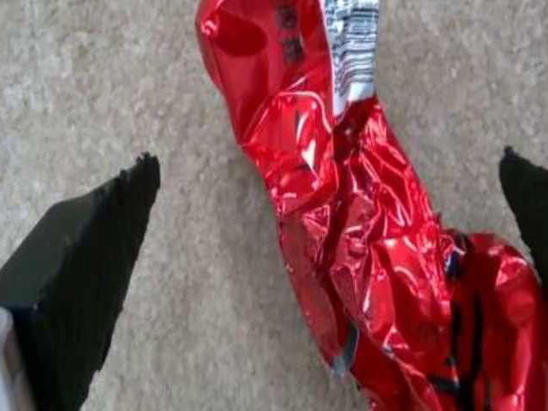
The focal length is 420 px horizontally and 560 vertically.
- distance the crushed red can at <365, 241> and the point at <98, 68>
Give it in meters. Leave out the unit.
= 0.125
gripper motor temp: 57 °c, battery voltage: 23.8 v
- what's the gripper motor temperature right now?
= the gripper motor is at 57 °c.
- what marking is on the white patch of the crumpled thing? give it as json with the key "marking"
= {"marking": "barcode"}
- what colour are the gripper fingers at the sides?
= the gripper fingers are black.
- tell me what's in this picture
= a crumpled, shiny red metallic object lies on a speckled beige-grey surface between two dark gripper fingers.
